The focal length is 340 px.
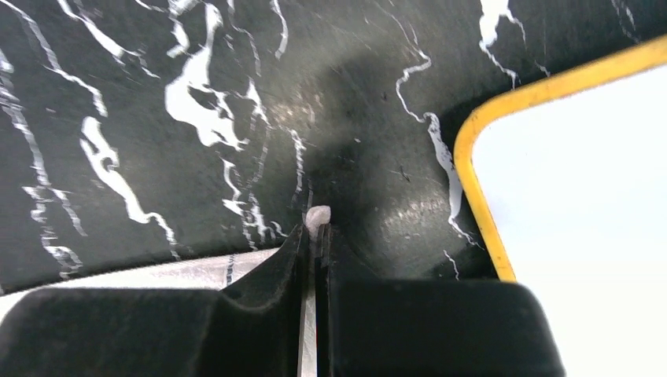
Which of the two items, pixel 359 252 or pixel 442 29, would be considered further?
pixel 359 252

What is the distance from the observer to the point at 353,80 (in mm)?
141

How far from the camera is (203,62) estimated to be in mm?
142

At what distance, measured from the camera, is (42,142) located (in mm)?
154

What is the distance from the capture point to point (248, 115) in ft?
0.480

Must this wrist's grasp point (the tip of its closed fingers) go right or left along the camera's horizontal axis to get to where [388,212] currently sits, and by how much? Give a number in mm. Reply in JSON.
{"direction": "right", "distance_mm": 33}

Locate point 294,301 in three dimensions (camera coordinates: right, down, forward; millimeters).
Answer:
(-11, 31, 95)

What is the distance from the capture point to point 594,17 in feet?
0.428

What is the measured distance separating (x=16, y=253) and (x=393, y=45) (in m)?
0.206

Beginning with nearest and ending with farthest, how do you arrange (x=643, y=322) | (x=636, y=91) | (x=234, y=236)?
(x=636, y=91) < (x=643, y=322) < (x=234, y=236)

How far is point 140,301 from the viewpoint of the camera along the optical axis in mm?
33

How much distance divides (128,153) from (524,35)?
0.175m

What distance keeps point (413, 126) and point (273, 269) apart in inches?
3.45

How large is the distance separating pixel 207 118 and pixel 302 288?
0.084 meters

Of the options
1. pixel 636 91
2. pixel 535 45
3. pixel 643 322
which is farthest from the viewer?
pixel 535 45

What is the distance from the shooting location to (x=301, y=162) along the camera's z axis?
15.1cm

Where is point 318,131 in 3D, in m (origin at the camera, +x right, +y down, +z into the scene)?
(-0.007, -0.026, 0.147)

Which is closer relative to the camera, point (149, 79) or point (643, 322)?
point (643, 322)

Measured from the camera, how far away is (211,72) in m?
0.142

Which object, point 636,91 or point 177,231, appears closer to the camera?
point 636,91

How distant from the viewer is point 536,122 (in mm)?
102

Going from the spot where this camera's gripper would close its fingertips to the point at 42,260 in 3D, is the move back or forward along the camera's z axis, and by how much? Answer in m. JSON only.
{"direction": "forward", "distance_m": 0.020}

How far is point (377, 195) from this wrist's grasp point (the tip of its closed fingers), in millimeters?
32

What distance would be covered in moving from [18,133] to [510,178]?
207 mm

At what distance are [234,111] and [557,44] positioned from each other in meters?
0.134

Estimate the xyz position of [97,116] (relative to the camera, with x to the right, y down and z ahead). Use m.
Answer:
(-0.104, -0.033, 0.149)

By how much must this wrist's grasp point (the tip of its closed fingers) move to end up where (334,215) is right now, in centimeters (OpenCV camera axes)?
(0.9, -0.6, 0.7)
